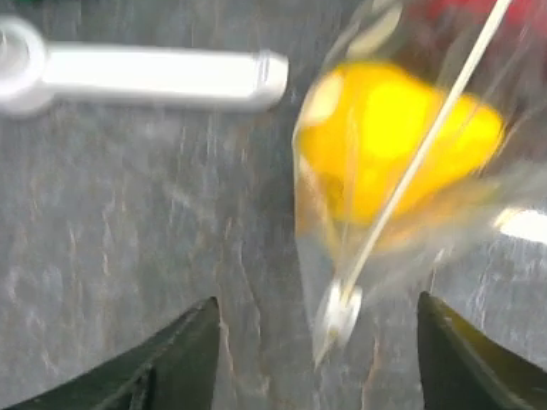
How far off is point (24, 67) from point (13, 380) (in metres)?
0.20

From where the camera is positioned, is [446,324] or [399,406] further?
[399,406]

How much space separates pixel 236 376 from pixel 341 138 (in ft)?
0.60

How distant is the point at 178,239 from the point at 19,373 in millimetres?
134

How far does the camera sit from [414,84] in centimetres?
24.5

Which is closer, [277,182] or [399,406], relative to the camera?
[399,406]

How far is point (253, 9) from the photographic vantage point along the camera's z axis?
0.40 m

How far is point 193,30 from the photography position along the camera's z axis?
0.41 m

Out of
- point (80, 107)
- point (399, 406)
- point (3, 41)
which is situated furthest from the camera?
point (80, 107)

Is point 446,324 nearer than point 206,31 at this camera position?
Yes

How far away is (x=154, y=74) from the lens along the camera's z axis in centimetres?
37.8

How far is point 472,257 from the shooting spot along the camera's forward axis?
1.139 feet

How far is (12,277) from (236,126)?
18.0 cm

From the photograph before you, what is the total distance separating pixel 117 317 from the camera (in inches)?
14.49

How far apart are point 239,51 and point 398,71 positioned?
0.569ft

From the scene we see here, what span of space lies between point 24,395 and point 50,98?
0.649ft

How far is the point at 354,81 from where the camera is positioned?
242 millimetres

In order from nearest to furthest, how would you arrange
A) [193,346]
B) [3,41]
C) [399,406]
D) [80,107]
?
1. [193,346]
2. [399,406]
3. [3,41]
4. [80,107]

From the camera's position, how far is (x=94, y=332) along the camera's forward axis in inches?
14.47

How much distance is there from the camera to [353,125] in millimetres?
238

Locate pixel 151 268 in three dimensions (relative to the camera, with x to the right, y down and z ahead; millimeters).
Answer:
(-79, 42, 372)

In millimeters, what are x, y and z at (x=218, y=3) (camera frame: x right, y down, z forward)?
(-38, -142, 407)

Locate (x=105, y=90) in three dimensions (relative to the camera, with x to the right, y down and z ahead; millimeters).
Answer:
(-110, -75, 384)
